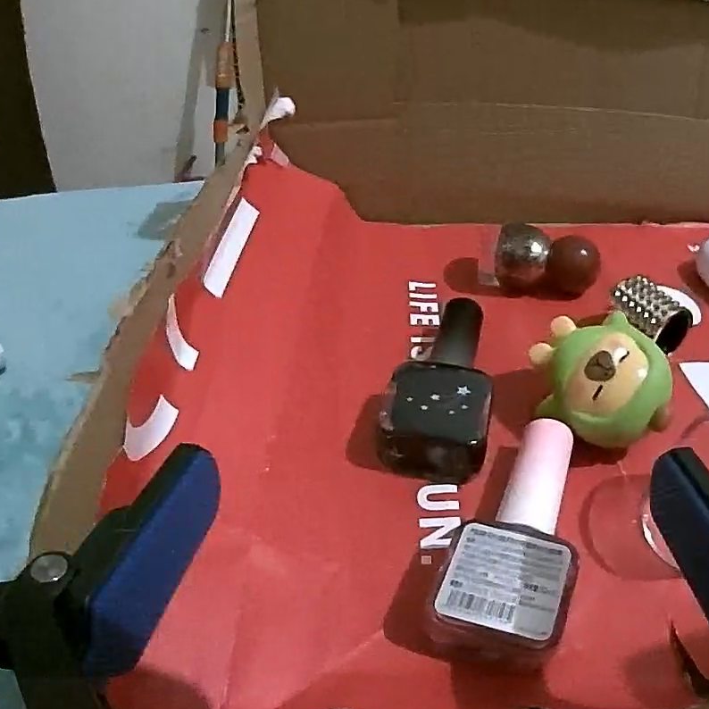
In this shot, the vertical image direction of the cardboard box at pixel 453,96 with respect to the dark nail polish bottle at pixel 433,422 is up.
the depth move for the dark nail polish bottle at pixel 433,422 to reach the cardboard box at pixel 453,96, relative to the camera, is farther
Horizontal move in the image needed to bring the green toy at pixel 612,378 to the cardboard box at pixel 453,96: left.
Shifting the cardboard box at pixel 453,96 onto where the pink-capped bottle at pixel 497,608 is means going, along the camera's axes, 0.4 centimetres to the right, 17.4 centimetres down and 14.9 centimetres back.
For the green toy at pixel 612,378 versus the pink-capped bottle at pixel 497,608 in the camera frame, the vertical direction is up.
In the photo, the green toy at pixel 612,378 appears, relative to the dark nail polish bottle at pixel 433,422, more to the right.
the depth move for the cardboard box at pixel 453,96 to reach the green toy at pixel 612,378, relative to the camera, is closer
